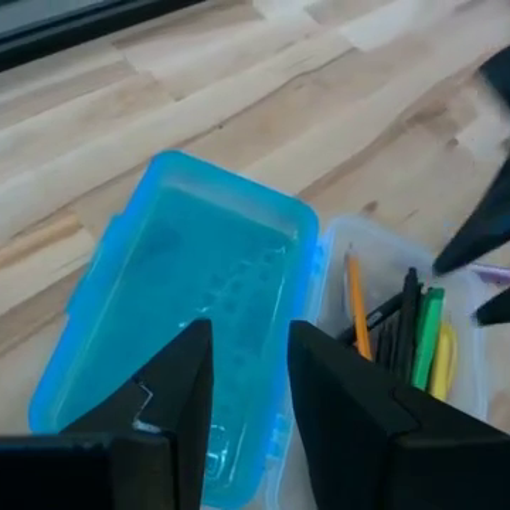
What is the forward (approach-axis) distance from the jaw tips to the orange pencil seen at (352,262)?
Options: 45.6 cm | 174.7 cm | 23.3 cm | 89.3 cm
23.3 cm
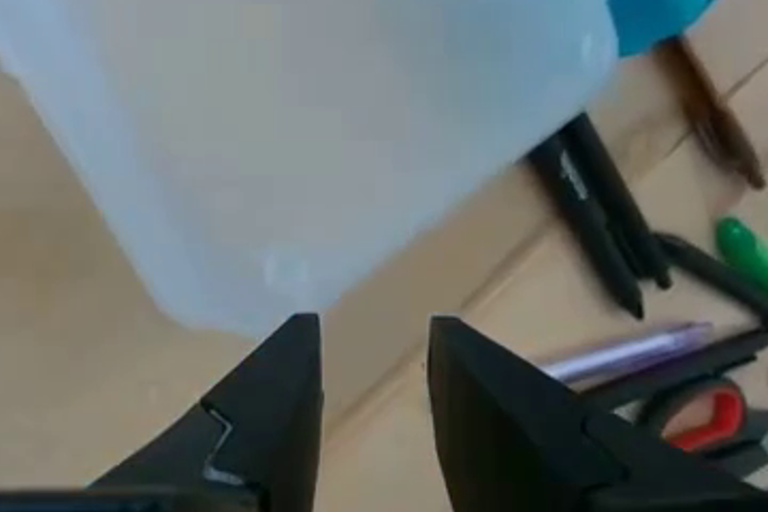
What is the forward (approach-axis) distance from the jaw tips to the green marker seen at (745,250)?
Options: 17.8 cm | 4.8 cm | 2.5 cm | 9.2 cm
17.8 cm
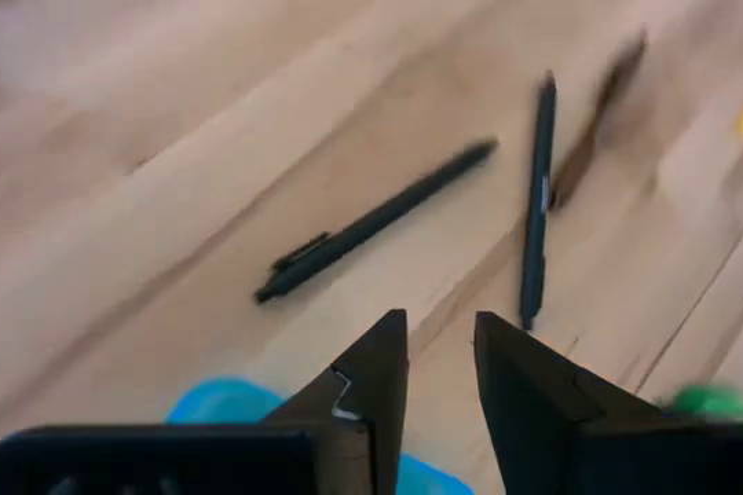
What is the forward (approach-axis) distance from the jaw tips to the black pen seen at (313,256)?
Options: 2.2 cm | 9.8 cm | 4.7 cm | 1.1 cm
9.8 cm
